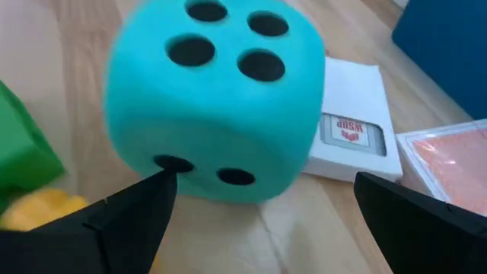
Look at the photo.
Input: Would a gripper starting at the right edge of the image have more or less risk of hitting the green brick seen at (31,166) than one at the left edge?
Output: less
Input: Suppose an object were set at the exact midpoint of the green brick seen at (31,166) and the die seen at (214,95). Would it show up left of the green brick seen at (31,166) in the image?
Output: no
